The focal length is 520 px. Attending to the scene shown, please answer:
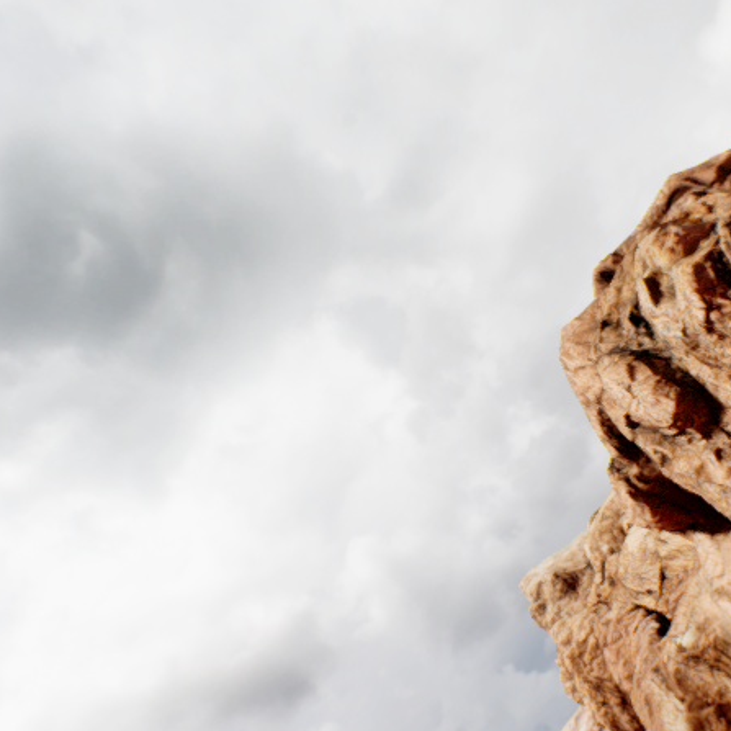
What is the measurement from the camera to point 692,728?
77.1 feet

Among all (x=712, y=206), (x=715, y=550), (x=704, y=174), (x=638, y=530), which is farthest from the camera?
(x=638, y=530)

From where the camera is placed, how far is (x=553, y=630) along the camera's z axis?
70.3m

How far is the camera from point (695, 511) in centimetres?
2334

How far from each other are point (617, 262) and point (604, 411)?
27.1 ft

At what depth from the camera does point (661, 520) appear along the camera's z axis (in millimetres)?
23258

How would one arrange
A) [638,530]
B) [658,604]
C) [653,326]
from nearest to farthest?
1. [653,326]
2. [658,604]
3. [638,530]

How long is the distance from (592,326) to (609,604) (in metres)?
56.1

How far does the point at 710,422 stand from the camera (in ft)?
57.1

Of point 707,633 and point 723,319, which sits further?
point 707,633

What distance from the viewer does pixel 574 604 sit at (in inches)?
2826

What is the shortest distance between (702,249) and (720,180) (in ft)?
28.4

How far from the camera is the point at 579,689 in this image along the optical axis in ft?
213

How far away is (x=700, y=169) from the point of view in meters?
25.4

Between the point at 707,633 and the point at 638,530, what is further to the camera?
the point at 638,530

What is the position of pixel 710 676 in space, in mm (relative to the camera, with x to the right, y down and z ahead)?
(15856, 13872, 22655)

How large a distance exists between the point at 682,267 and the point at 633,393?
4.64m

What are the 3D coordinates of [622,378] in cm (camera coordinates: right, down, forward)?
(974, 53, 1890)

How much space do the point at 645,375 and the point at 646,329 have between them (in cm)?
252

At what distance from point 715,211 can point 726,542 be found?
46.0 ft

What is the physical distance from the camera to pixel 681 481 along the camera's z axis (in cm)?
2051

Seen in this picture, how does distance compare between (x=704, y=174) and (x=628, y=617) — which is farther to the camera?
(x=628, y=617)

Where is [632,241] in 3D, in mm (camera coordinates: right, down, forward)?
(14305, -6308, 27033)
